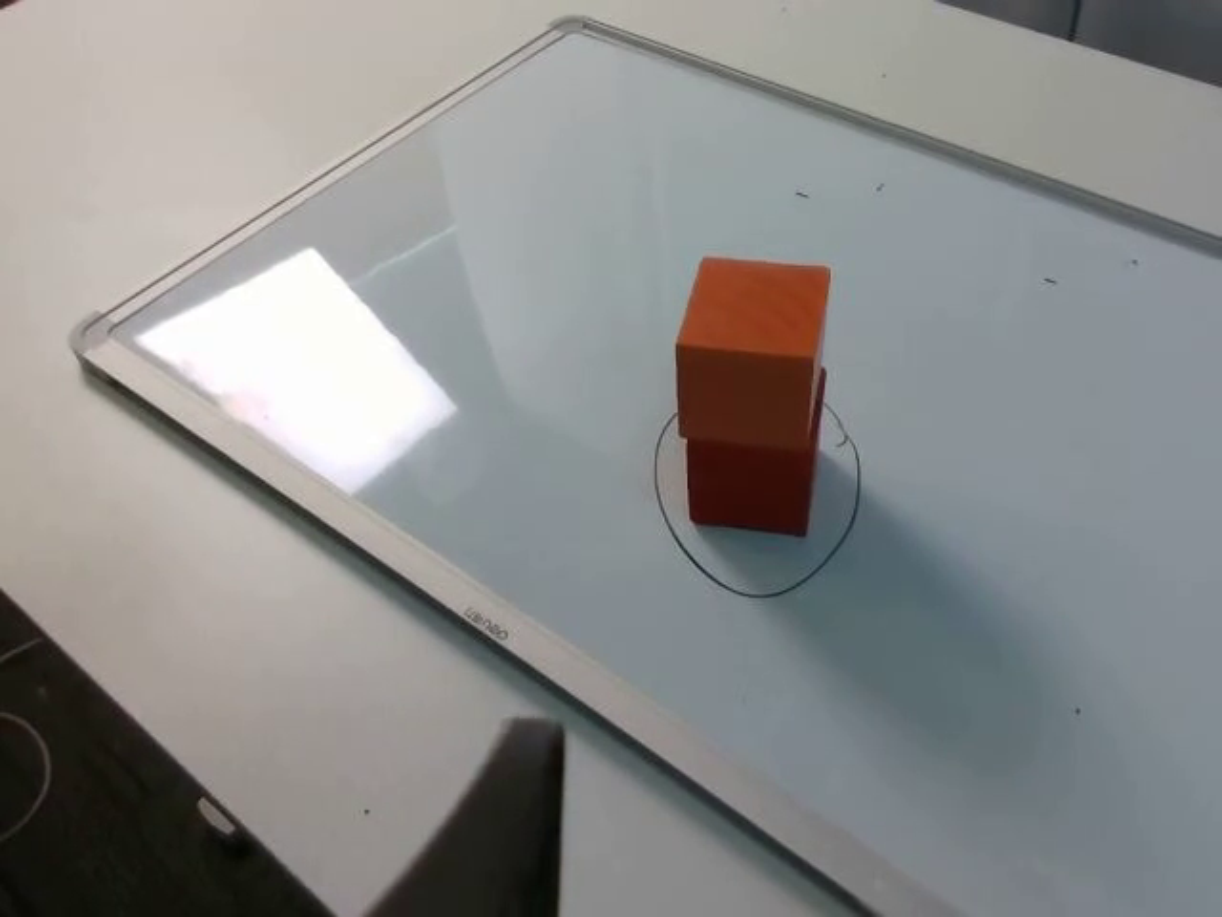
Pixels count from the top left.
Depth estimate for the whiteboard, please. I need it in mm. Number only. 418
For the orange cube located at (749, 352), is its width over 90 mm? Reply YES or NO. NO.
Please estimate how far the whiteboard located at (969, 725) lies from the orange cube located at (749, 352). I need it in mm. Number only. 155
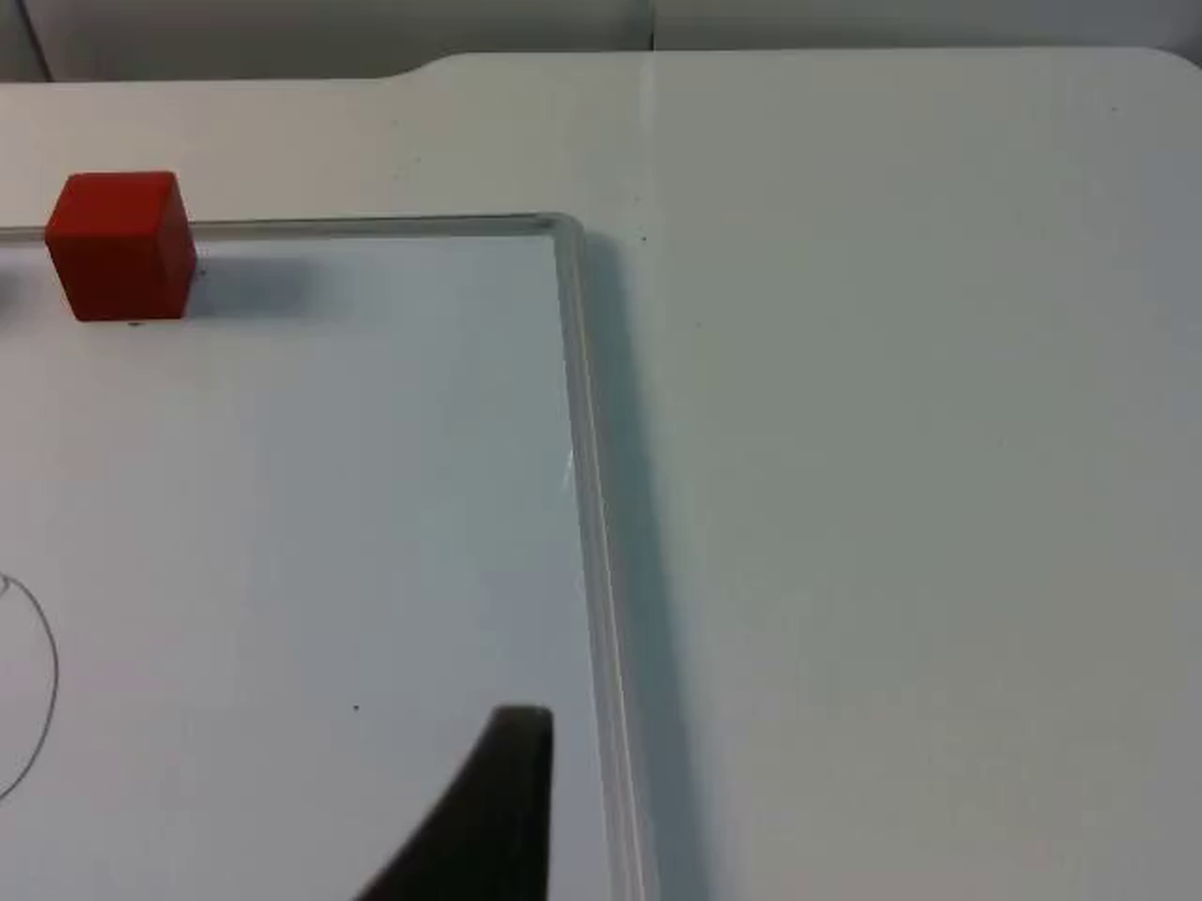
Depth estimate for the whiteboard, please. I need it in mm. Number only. 475
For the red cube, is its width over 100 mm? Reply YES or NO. NO.
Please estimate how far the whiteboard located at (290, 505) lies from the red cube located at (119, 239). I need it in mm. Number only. 146
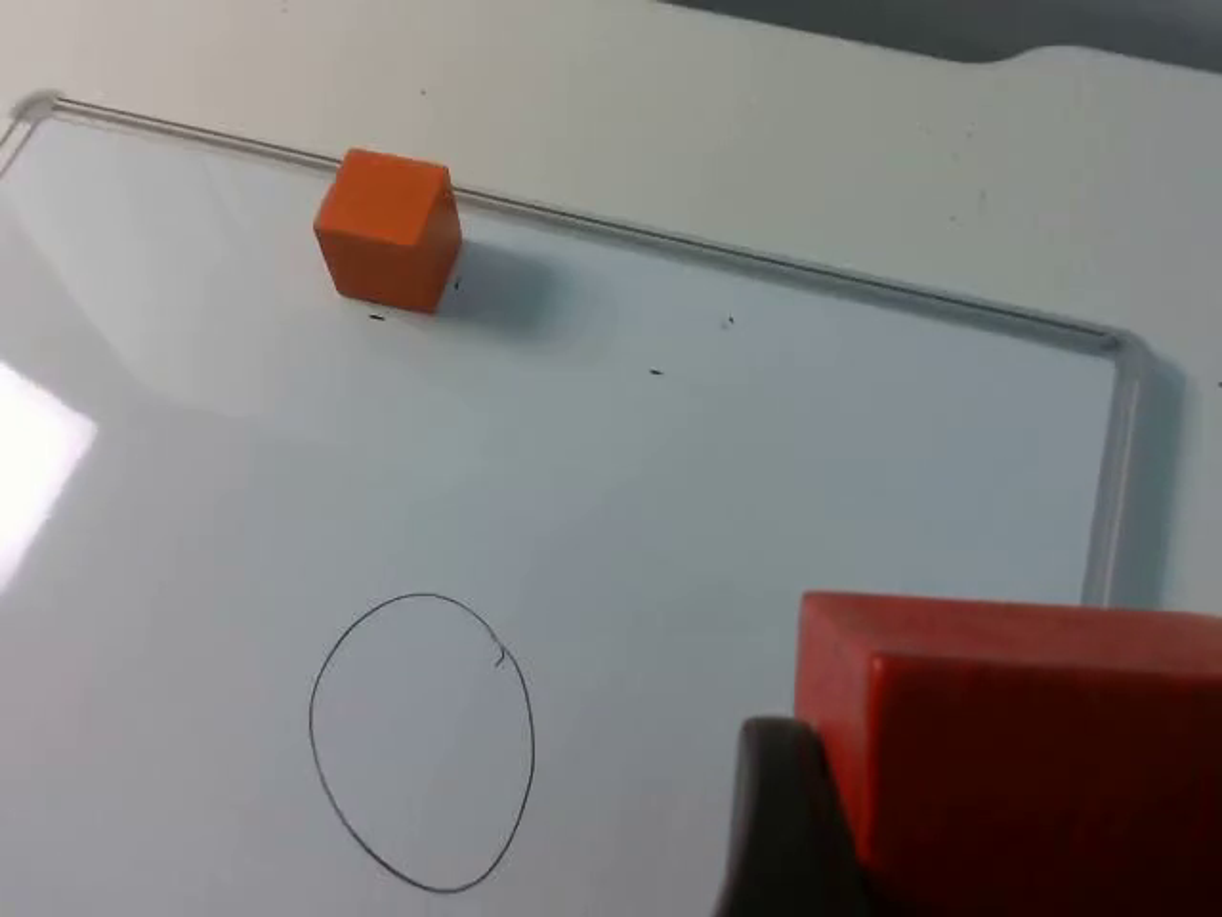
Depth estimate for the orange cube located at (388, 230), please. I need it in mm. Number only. 517
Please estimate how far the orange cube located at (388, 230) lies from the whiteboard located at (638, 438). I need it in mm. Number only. 144
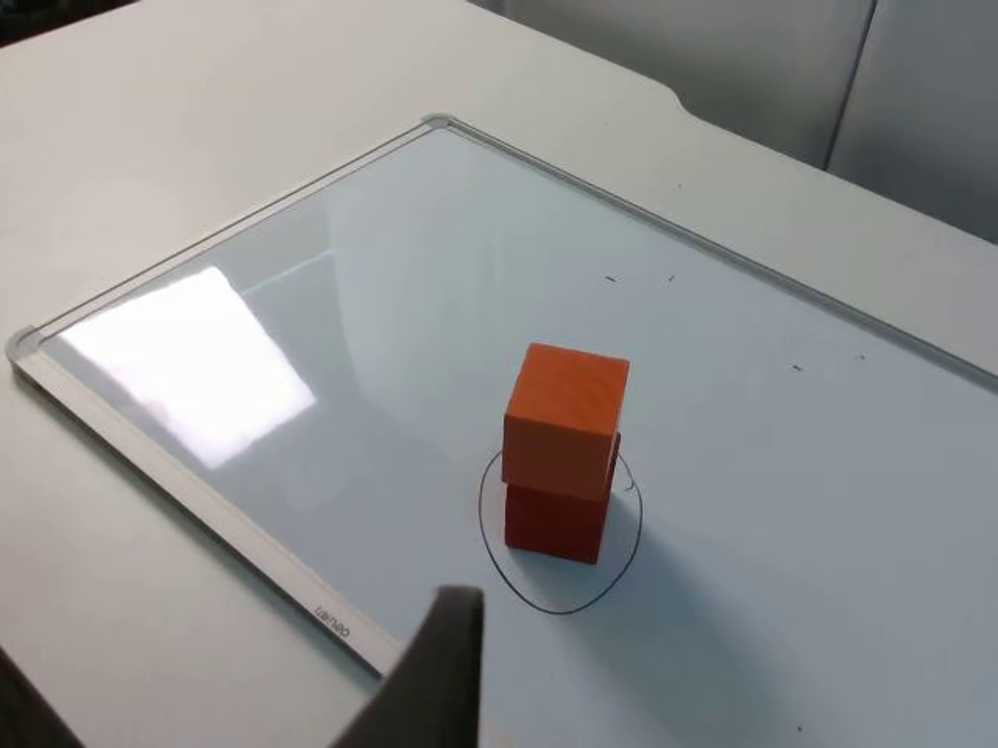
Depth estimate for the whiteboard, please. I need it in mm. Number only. 576
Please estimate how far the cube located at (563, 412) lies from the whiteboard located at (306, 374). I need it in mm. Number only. 215
